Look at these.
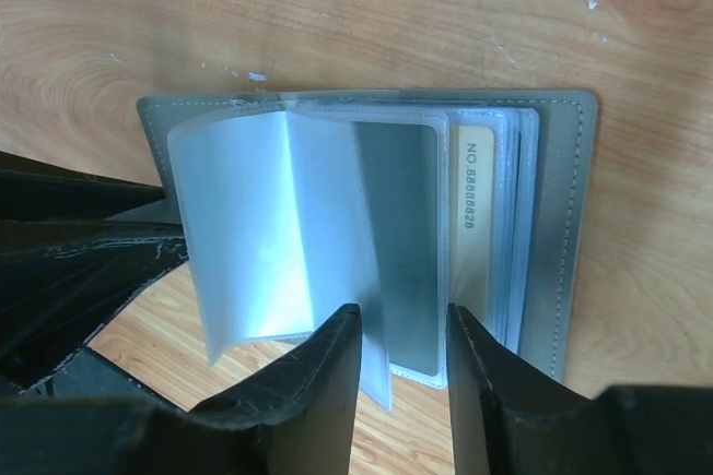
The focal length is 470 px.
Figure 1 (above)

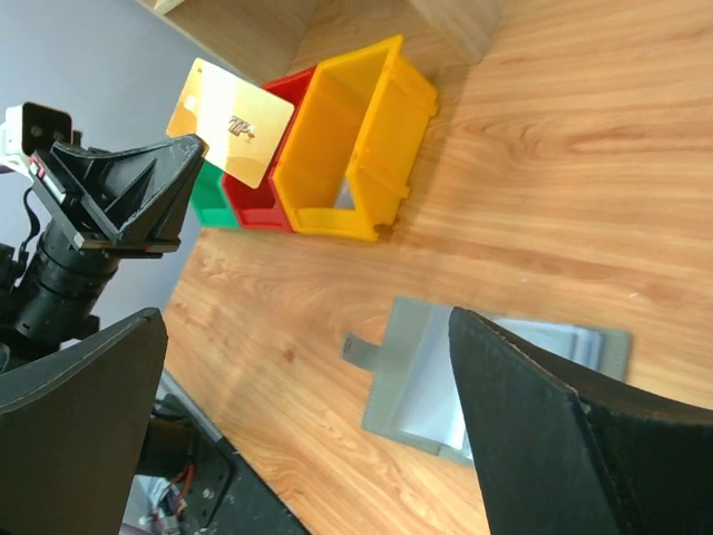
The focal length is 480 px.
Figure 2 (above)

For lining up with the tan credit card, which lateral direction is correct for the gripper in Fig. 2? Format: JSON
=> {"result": "left"}
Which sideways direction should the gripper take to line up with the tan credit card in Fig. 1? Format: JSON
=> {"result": "right"}
